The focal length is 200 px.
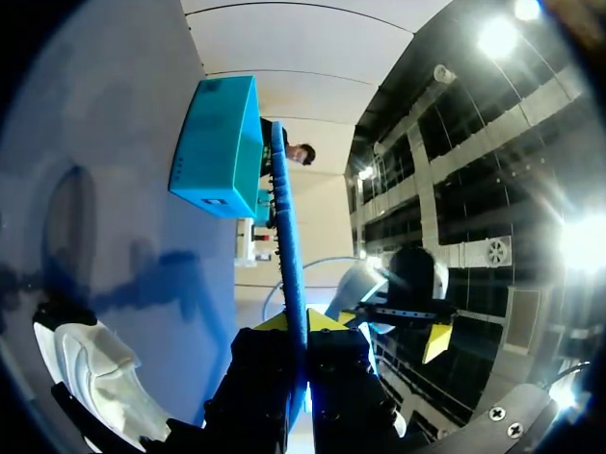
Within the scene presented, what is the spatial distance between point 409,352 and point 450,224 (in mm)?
3285

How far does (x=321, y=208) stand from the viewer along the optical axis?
268.6 cm

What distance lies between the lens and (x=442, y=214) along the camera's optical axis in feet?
11.805

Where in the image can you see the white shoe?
(93, 371)

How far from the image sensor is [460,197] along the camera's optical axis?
314.8 centimetres

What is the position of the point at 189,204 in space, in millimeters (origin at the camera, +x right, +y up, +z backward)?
(-276, 56, -440)

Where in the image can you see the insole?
(287, 245)

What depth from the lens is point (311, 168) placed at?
2.885 m

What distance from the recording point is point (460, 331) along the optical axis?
2769 millimetres

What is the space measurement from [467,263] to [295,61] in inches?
159.00

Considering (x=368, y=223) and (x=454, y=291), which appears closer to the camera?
(x=454, y=291)

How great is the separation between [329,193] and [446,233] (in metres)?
2.738

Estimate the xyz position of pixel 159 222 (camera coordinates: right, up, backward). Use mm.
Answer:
(-266, 9, -311)

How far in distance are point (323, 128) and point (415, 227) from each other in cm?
327.7

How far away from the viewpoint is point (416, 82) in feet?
11.017

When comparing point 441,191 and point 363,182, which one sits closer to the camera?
point 441,191

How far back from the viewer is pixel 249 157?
2.388ft

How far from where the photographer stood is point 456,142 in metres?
2.988

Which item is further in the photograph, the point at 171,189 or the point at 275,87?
the point at 275,87
